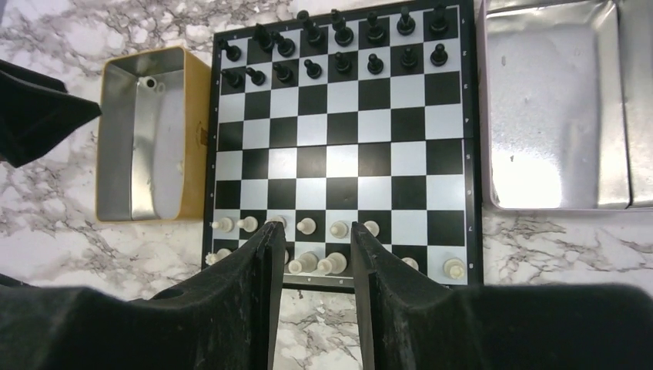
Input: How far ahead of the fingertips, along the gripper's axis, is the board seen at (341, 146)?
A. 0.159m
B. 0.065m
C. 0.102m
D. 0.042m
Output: A. 0.159m
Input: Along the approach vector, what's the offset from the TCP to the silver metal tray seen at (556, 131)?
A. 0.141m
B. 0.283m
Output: A. 0.141m
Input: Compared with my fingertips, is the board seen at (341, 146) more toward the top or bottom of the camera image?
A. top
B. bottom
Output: A. top
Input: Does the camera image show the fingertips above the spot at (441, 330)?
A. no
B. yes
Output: B. yes
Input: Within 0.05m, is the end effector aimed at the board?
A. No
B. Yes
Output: A. No
